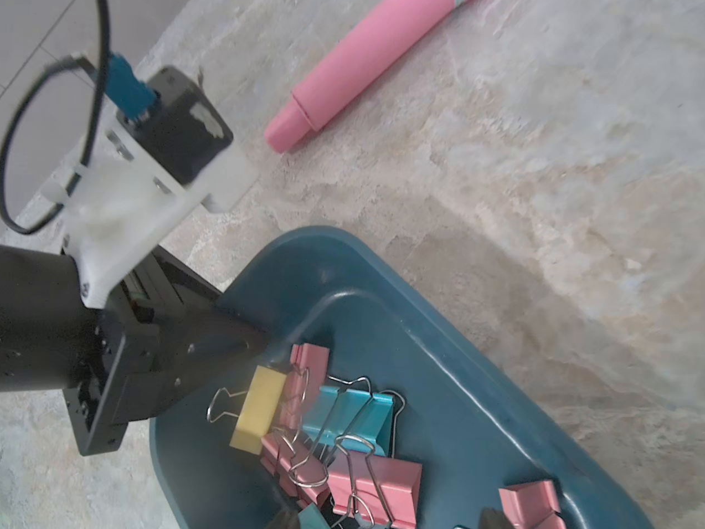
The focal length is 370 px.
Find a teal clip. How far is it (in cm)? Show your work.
Location: (361, 410)
Endpoints: (304, 414), (392, 425)
Span in pixels = √((392 - 304)² + (425 - 414)²) = 89 px
True span ≈ 5.6 cm
Distance = focal length · true span / span in pixels = 370 · 5.6 / 89 = 23.3 cm
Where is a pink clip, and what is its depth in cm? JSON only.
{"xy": [310, 357], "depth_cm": 24.3}
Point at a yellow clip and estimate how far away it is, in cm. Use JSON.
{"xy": [266, 387], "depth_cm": 24.7}
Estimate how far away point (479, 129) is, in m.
0.263
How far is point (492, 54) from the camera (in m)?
0.273
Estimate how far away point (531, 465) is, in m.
0.201
